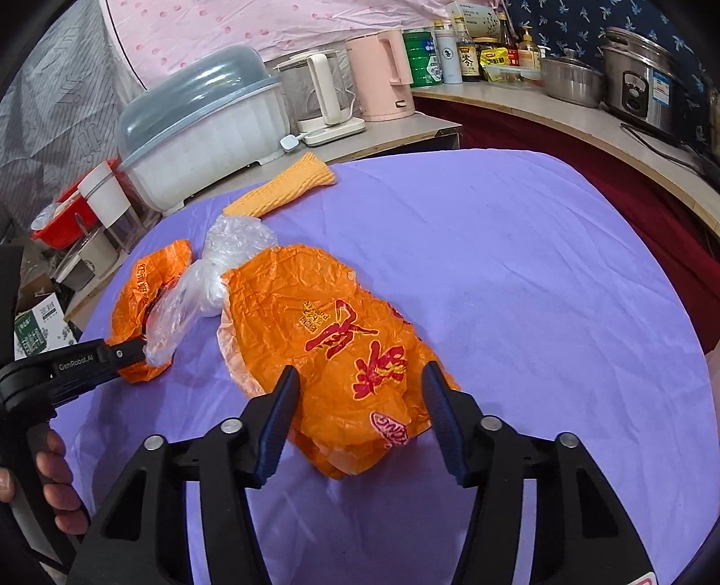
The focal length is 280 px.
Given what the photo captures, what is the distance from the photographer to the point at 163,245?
310mm

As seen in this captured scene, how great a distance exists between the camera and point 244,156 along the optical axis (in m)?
0.495

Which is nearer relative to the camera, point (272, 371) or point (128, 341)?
point (272, 371)

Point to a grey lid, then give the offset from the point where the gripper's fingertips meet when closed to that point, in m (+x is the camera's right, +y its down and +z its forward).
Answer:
(199,88), offset (-0.338, -0.479, 0.244)

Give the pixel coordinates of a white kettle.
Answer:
(322, 99)

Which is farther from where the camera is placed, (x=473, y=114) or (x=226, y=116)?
(x=473, y=114)

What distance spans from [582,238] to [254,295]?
24.4cm

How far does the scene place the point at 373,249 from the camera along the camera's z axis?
0.675 feet

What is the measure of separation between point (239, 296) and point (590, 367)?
19.6cm

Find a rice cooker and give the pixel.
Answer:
[638, 85]

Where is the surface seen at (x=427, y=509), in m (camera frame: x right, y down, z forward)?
(0.028, 0.088, 0.092)

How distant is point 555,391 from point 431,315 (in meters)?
0.084

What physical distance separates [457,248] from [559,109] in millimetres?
504

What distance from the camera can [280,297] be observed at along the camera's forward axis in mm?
137

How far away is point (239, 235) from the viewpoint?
16.8cm

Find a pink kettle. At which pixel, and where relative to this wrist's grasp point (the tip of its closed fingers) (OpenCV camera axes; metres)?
[383,76], offset (0.049, -0.565, 0.363)

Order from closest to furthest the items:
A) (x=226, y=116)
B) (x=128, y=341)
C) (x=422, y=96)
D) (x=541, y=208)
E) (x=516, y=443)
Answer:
1. (x=516, y=443)
2. (x=128, y=341)
3. (x=541, y=208)
4. (x=226, y=116)
5. (x=422, y=96)

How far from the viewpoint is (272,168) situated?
493mm

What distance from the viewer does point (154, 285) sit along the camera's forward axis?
0.713ft

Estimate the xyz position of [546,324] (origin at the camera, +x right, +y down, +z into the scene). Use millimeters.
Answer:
(107, 13, 136)

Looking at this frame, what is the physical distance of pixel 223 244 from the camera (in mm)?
167
